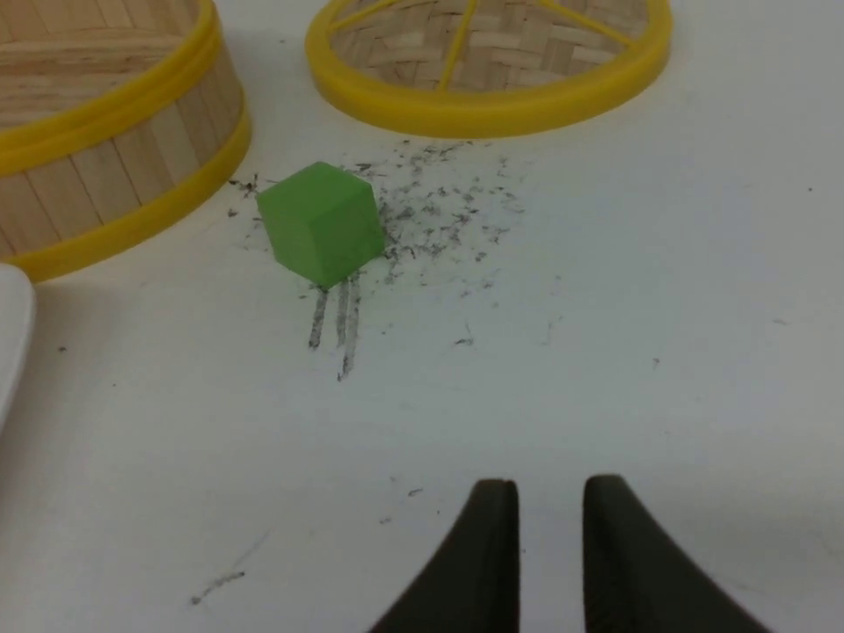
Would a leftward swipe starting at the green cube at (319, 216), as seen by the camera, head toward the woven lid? no
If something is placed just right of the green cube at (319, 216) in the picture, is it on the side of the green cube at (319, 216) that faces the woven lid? yes
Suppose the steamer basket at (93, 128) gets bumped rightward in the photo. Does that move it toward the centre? yes
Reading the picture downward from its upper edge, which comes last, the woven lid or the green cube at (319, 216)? the green cube
